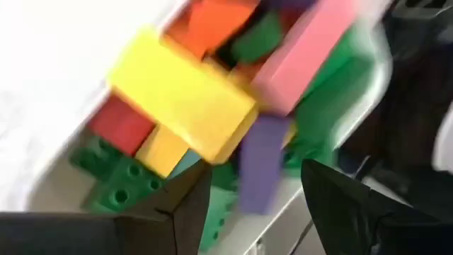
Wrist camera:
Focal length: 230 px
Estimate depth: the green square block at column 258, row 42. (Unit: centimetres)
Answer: 11
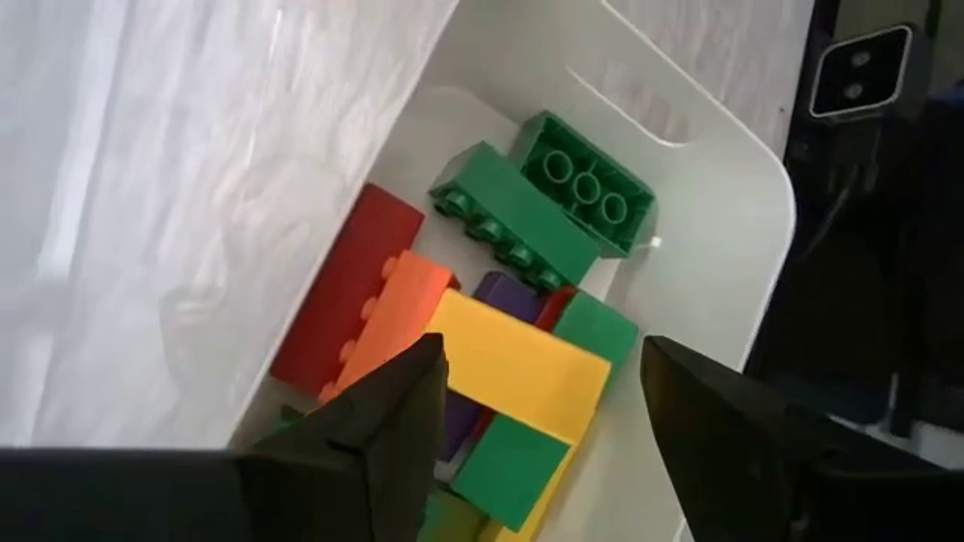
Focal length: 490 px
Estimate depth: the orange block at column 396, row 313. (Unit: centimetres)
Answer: 17
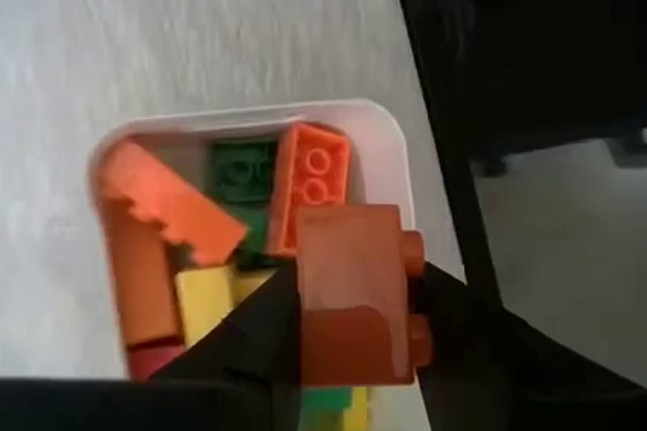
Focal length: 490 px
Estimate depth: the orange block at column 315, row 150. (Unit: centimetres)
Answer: 25
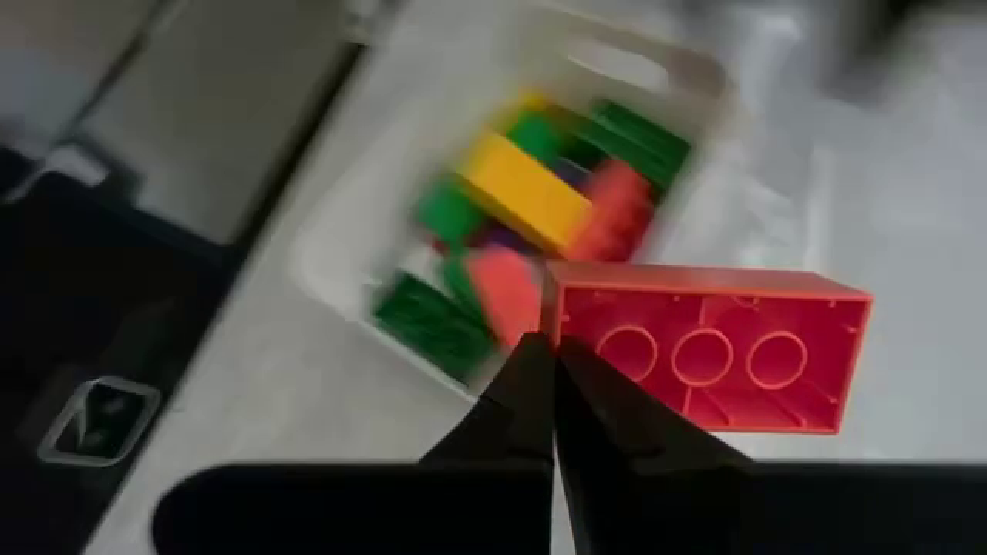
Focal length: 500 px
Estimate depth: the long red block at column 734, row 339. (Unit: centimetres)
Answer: 10
